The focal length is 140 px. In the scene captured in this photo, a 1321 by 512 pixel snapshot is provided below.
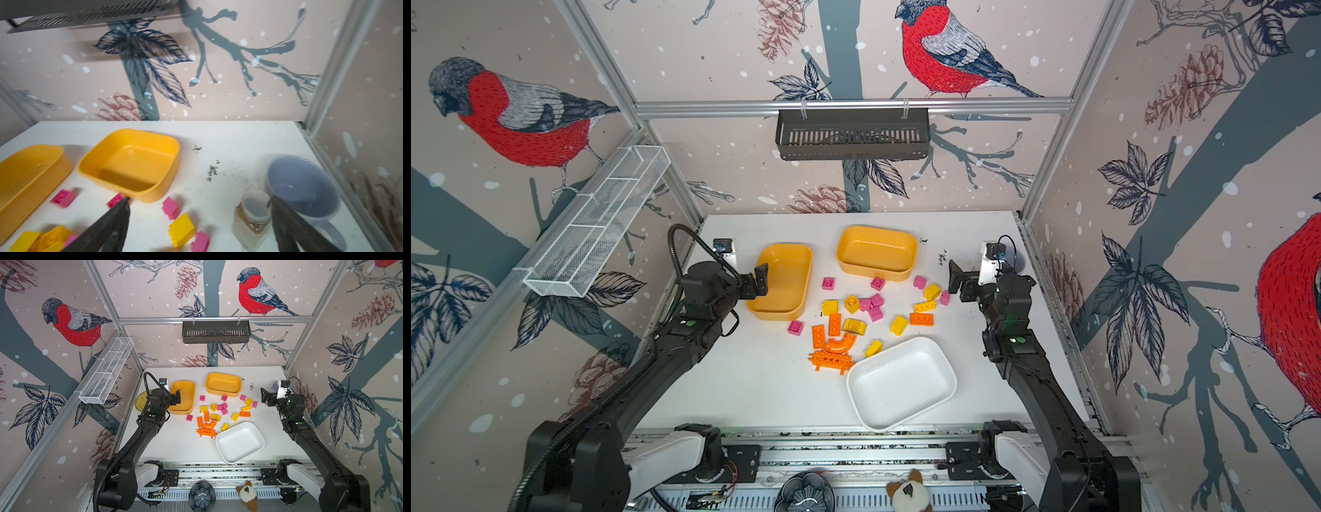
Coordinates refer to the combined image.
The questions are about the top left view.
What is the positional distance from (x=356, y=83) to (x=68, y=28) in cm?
83.2

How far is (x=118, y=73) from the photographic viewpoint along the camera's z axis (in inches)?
20.36

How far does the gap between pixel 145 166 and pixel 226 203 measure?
0.788ft

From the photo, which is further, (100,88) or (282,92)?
(100,88)

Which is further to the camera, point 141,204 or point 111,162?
point 111,162

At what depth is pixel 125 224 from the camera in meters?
0.087

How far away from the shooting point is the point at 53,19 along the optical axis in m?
0.316

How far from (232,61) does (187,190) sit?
37.6 centimetres

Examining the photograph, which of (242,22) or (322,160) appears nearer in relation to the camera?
(242,22)

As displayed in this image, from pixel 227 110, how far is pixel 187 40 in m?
0.264

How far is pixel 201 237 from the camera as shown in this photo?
24.8 centimetres

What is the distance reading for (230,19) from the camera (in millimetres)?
389

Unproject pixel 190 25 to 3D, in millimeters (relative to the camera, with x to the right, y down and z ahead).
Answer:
(-29, -267, 408)

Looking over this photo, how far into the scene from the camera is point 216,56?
0.447m

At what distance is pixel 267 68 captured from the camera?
17.54 inches

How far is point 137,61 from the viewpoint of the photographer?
487mm

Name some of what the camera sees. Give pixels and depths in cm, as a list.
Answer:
- small jar (253, 213): 19.6 cm
- grey-blue bowl (303, 187): 30.0 cm

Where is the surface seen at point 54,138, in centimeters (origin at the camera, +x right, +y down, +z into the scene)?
(-56.9, 5.7, 55.0)
